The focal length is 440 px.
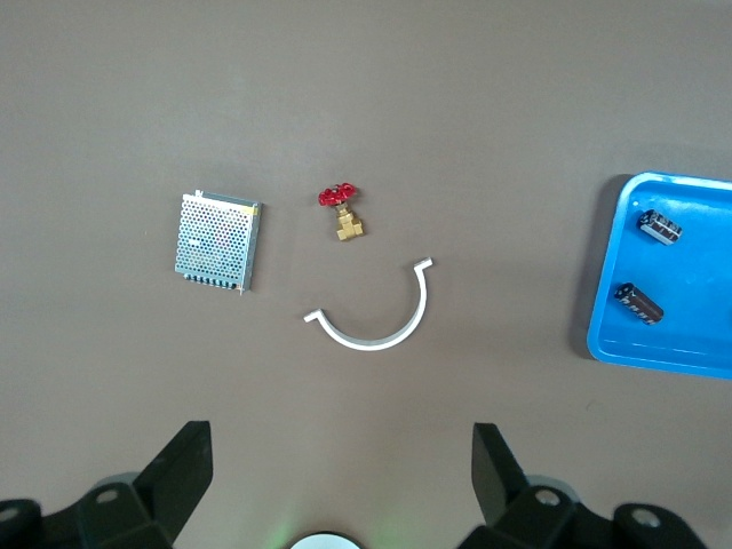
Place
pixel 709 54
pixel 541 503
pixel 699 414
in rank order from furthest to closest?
pixel 699 414 > pixel 709 54 > pixel 541 503

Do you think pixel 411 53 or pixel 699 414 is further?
pixel 699 414

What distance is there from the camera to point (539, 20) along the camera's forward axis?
571 millimetres

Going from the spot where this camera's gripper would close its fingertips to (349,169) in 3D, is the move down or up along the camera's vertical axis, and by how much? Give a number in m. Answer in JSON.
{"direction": "up", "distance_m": 0.215}

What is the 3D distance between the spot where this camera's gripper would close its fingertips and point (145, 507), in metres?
0.072

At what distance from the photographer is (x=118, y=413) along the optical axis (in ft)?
2.318

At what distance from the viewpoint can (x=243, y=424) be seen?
2.291 feet

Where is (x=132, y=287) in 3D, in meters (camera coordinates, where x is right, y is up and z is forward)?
(-0.360, -0.013, 0.667)

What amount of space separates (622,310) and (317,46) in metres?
0.563

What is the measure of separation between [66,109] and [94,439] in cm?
51.3

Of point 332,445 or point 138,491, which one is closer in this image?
point 138,491

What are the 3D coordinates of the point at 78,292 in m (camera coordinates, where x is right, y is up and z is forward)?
(-0.446, -0.020, 0.673)

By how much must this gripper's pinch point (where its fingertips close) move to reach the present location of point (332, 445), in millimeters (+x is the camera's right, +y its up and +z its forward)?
(-49, -199, 532)

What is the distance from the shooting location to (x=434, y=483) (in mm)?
699

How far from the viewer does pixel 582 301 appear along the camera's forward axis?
63.5 centimetres

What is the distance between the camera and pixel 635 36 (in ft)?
1.866

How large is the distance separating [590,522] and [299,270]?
571 mm

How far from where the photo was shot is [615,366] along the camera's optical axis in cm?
64.9

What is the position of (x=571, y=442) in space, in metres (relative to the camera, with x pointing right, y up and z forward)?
(0.309, -0.249, 0.674)

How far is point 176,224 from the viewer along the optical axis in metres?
0.646

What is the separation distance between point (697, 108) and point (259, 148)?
0.590 m

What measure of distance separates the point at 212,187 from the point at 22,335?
0.393 metres

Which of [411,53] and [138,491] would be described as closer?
[138,491]

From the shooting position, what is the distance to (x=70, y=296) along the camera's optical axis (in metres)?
0.675

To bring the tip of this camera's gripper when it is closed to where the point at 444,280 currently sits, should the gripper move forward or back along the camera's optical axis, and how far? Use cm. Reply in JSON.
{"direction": "forward", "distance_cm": 47.5}

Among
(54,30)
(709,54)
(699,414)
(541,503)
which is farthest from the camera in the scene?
(699,414)

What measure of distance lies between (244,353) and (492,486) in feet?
1.960
